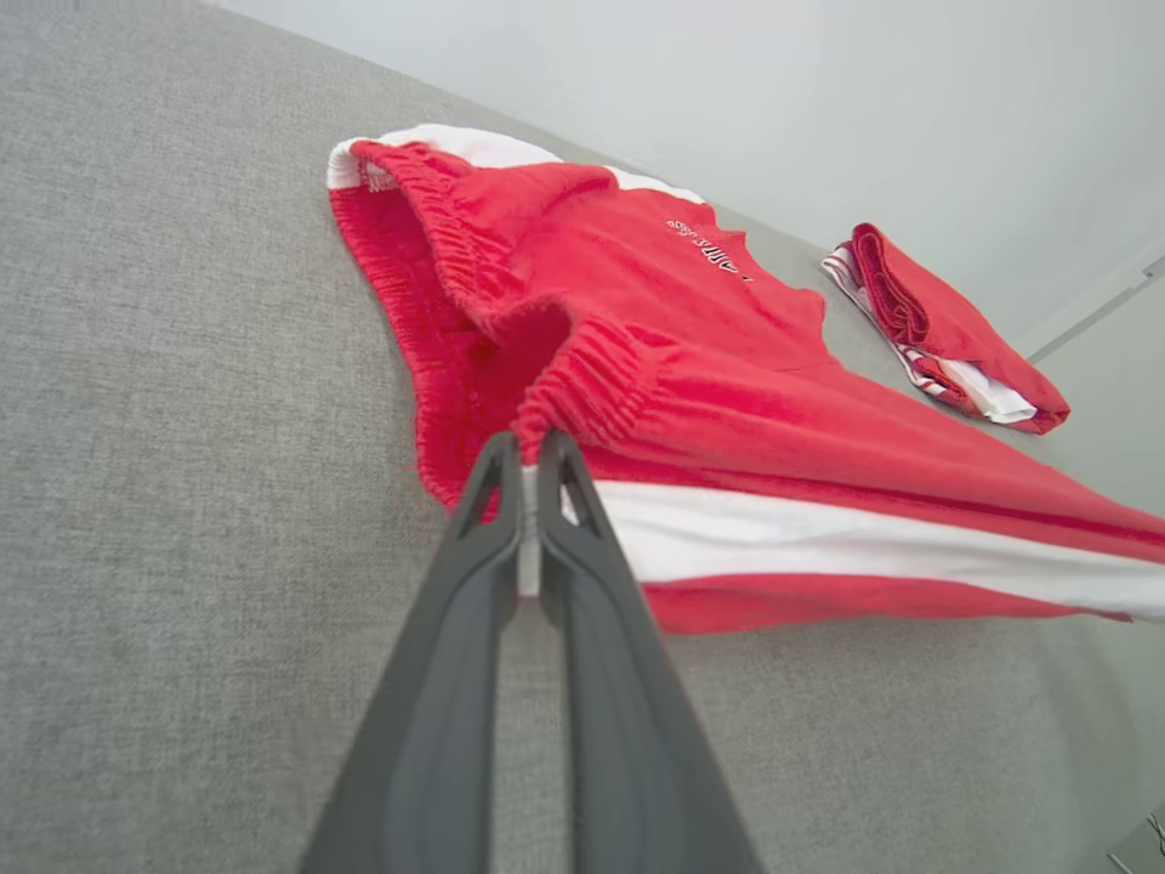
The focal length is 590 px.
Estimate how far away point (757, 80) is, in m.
0.543
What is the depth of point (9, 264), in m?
0.142
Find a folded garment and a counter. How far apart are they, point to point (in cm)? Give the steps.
Folded garment: pixel (945, 334), depth: about 37.5 cm
Counter: pixel (37, 486), depth: about 11.9 cm
Gap across the image: about 38.4 cm
Depth gap = 37.5 - 11.9 = 25.6 cm
Distance = sqrt(gap across the image^2 + depth gap^2) = sqrt(38.4^2 + 25.6^2) = 46.2 cm
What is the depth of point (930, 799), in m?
0.191
